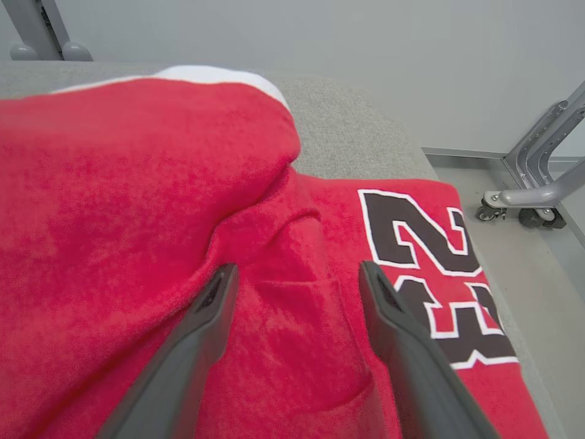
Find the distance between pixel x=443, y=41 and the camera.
Approximately 0.532 m
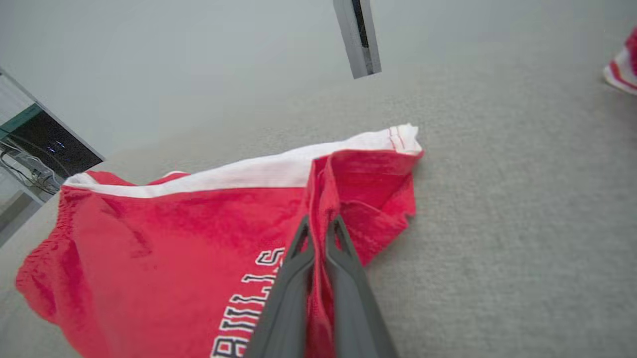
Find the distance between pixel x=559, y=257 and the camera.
Approximately 0.100 m
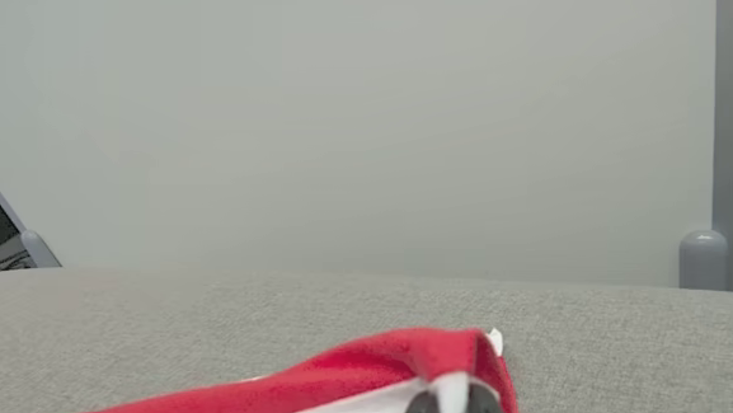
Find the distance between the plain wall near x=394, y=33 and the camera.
Approximately 0.574 m
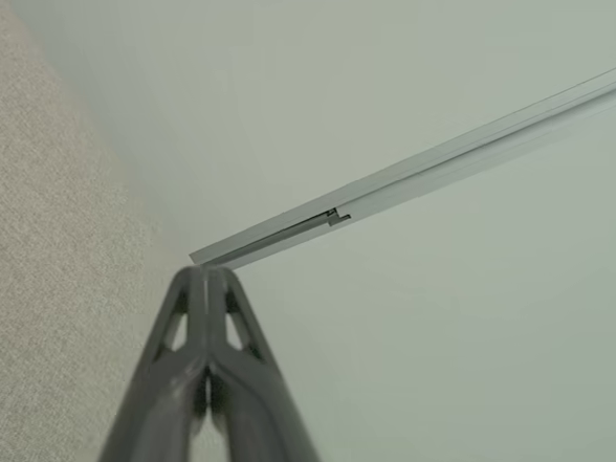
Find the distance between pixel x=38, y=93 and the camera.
Approximately 0.333 m
